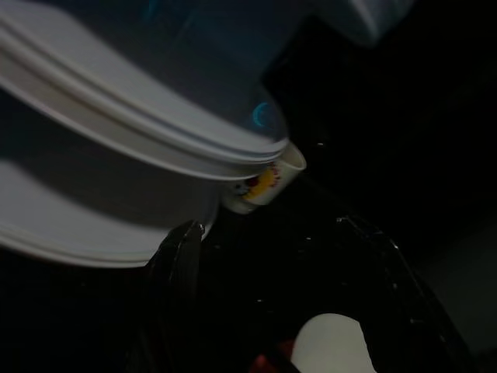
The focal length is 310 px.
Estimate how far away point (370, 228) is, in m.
0.093
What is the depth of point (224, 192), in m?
0.337
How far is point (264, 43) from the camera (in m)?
0.290
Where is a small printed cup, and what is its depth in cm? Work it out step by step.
Position in the image: (244, 196)
Opposite edges: (226, 208), (303, 157)
Size in the image = sqrt((303 - 226)^2 + (208 - 157)^2) = 92 px
Real size: about 10.4 cm
Distance = focal length * real size / size in the image = 310 * 10.4 / 92 = 35.0 cm
